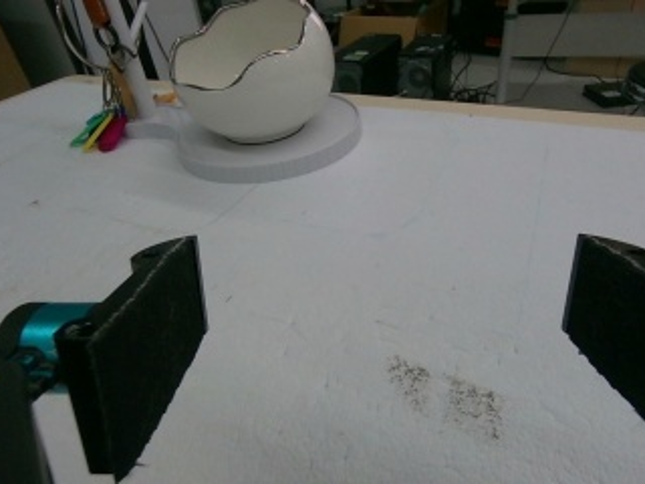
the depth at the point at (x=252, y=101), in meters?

0.322m

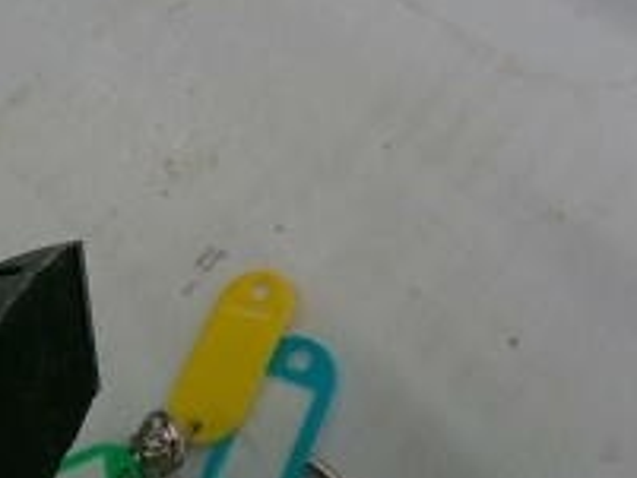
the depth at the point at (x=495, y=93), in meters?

0.197m

